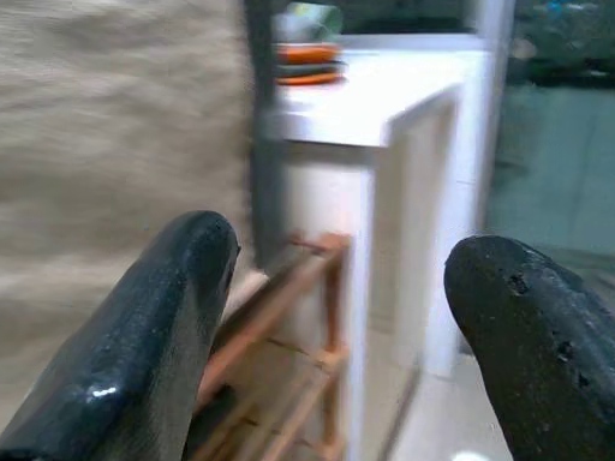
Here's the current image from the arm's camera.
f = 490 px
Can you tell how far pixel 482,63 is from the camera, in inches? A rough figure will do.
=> 38 in
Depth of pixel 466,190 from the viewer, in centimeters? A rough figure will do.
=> 105 cm
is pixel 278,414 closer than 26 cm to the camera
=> nope
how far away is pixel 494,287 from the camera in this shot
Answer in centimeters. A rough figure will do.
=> 8 cm
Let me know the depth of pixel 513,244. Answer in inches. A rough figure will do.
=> 3 in
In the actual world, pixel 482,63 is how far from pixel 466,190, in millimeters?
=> 266 mm
